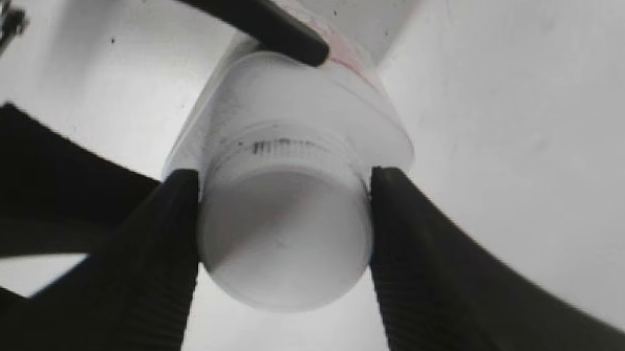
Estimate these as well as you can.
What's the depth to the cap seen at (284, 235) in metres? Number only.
0.11

